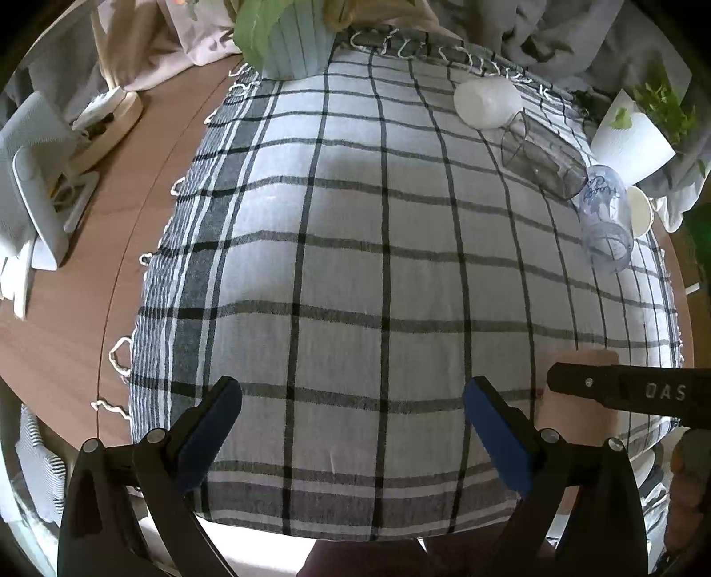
Q: Which one's nearer, the spot at (446,269) or the spot at (439,152)? Use a full sentence.
A: Comparing how far the spot at (446,269) and the spot at (439,152) are from the camera, the nearer is the spot at (446,269).
Q: i need the depth for the spot at (425,177)
Measure in centimetres. Use a full sentence.
A: The distance from the camera to the spot at (425,177) is 21.9 cm.
Q: Can you tell how far the spot at (564,304) is from the camera in centimetres? Use a full sentence.
A: Looking through the camera, the spot at (564,304) is about 19.3 cm away.
Q: Need depth of the spot at (166,349) from the camera. Measure in centimetres. Use a full sentence.
A: The spot at (166,349) appears at a camera distance of 16.3 cm.
Q: Depth estimate for the spot at (392,464), please. Measure in centimetres. Tell me briefly.
A: The camera depth at the spot at (392,464) is 15.3 cm.
